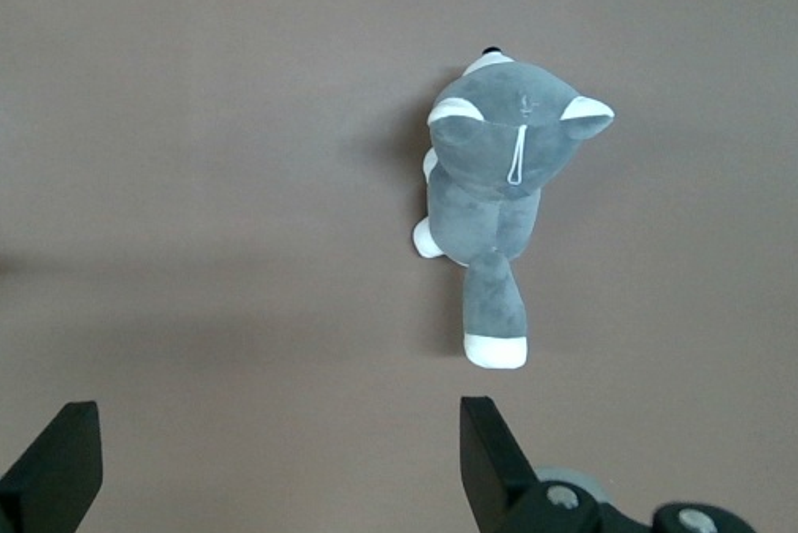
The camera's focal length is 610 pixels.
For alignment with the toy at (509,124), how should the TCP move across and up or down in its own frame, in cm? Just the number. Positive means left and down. (-15.5, -7.1)
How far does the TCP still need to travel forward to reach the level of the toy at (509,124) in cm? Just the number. 30.5
